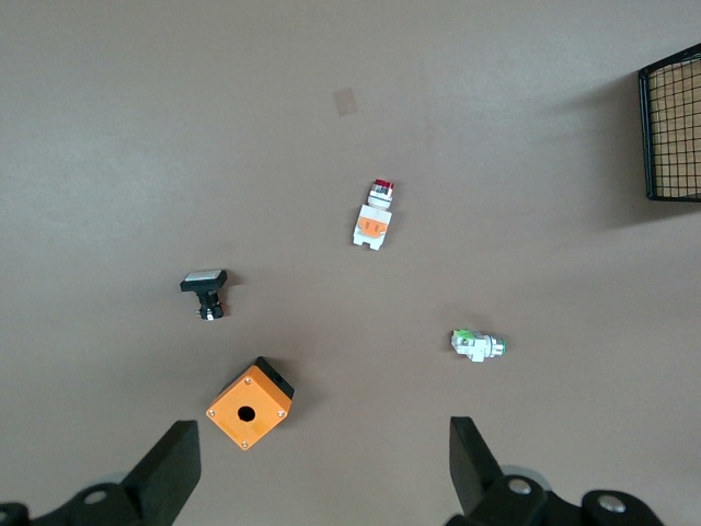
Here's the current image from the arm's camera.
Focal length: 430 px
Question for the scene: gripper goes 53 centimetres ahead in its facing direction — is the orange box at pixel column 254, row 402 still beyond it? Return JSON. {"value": false}
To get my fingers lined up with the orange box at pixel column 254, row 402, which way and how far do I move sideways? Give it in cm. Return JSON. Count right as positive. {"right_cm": -11.1}
